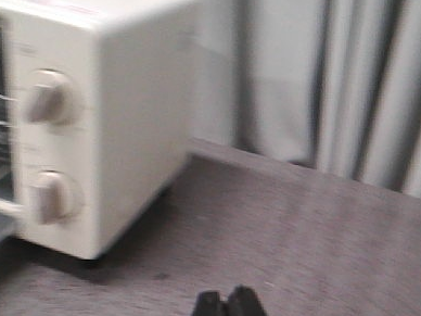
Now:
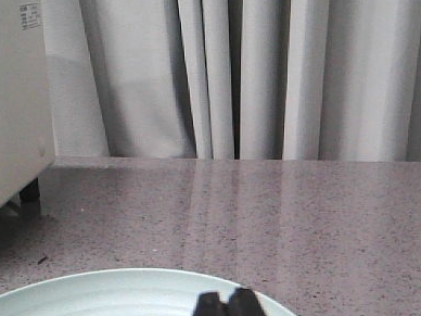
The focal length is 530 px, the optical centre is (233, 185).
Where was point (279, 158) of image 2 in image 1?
[400, 186]
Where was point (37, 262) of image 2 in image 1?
[157, 277]
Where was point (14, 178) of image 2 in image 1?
[149, 189]
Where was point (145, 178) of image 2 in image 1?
[263, 188]
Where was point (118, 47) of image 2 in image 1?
[268, 45]
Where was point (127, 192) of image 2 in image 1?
[243, 204]
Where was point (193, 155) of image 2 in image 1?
[315, 163]
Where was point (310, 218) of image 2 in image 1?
[412, 288]
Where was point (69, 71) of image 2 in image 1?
[217, 63]
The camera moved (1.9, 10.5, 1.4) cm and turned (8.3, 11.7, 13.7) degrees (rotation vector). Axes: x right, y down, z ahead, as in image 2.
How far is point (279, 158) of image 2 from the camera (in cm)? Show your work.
In image 1: (400, 186)
Lens distortion: small
With the camera's turn undone = (400, 186) rotated by (-8.3, -11.7, -13.7) degrees = (293, 235)
Disparity in y = 235 − 158 = 77 px
Pixels from centre = 235 − 185 = 50 px
Depth = (focal length × move down − pixels from centre × move ahead) ÷ disparity = (530 × 10.5 − 50 × 1.4) ÷ 77 = (5565 − 70) ÷ 77 = 5495 ÷ 77 = 71.4 cm
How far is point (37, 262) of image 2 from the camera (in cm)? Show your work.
In image 1: (157, 277)
Lens distortion: small
With the camera's turn undone = (157, 277) rotated by (-8.3, -11.7, -13.7) degrees = (73, 396)
Disparity in y = 396 − 262 = 134 px
Pixels from centre = 396 − 185 = 211 px
Depth = (focal length × move down − pixels from centre × move ahead) ÷ disparity = (530 × 10.5 − 211 × 1.4) ÷ 134 = (5565 − 295.4) ÷ 134 = 5269.6 ÷ 134 = 39.3 cm
